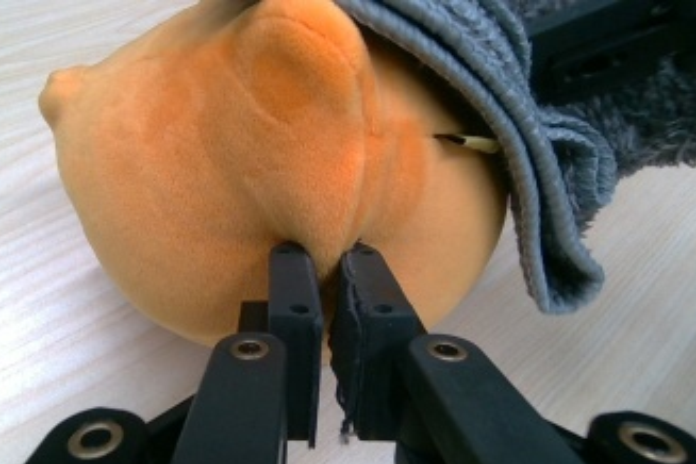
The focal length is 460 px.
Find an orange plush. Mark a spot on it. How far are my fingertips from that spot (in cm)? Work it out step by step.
Where the fingertips would meet: pixel (320, 286), depth ≈ 11.4 cm
Orange plush: pixel (245, 133), depth ≈ 9.7 cm
Ahead = object depth − fingertip depth = 9.7 − 11.4 = -1.7 cm
Right of the fingertips ≈ -1.7 cm
Down from the fingertips ≈ -3.3 cm
Straight-line distance = √(ahead² + right² + down²) = √((-1.7)² + (-1.7)² + (-3.3)²) = 4.1 cm
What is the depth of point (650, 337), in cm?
22.3
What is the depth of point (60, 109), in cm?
12.3
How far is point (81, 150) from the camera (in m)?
0.108
